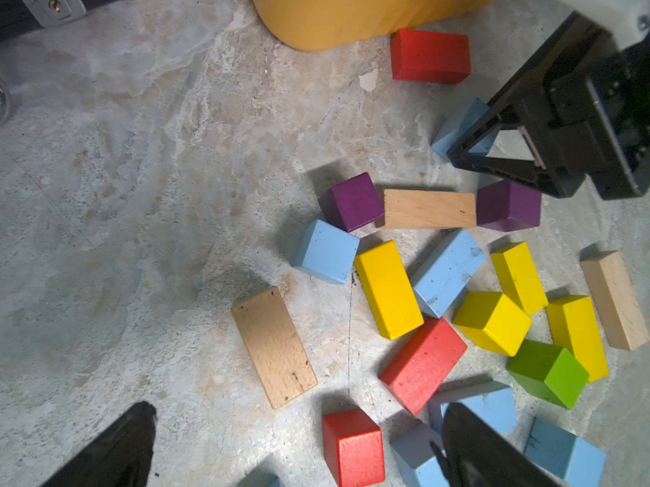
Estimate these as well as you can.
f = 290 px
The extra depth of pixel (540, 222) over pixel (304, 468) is 3.1 inches.
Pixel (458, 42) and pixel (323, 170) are 5.8 inches apart.
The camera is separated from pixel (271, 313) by 6.4 inches.
